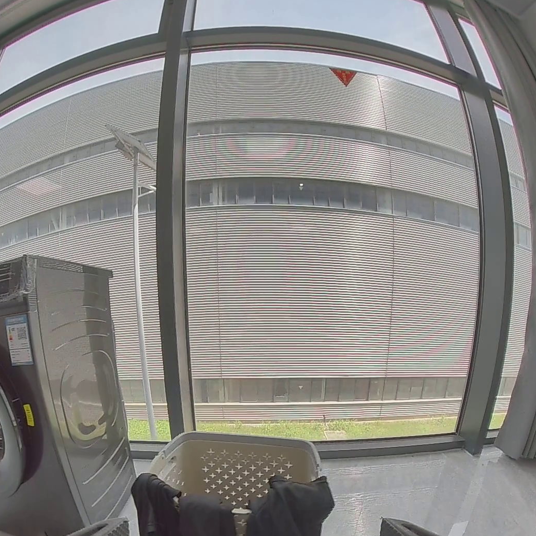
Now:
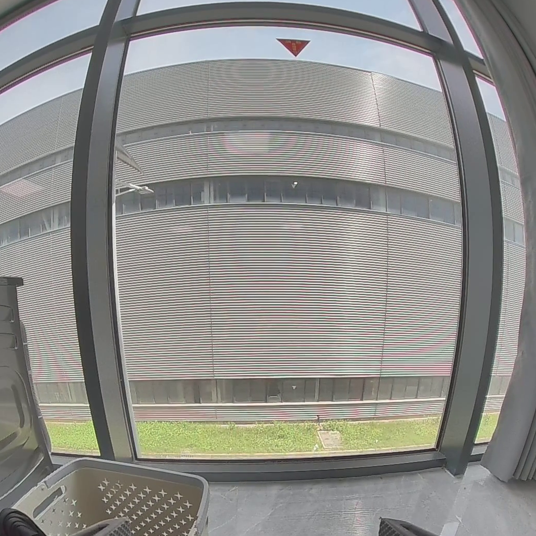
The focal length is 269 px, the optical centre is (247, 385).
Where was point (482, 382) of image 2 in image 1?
[495, 376]
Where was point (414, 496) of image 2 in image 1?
[440, 471]
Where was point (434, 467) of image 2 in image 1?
[455, 448]
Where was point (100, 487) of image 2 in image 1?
[203, 457]
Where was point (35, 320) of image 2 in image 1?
hidden
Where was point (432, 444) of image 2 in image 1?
[451, 429]
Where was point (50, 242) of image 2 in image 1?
[121, 239]
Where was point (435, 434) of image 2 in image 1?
[450, 423]
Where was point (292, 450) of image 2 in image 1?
[336, 433]
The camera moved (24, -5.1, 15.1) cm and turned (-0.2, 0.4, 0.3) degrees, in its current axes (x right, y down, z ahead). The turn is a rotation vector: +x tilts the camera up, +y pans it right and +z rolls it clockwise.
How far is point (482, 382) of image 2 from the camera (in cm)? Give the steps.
Match in image 1: (495, 376)
Lens distortion: too large to triangulate
Depth ≈ 86.7 cm
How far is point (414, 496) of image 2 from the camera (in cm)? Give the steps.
Match in image 1: (440, 471)
Lens distortion: too large to triangulate
Depth ≈ 90.9 cm
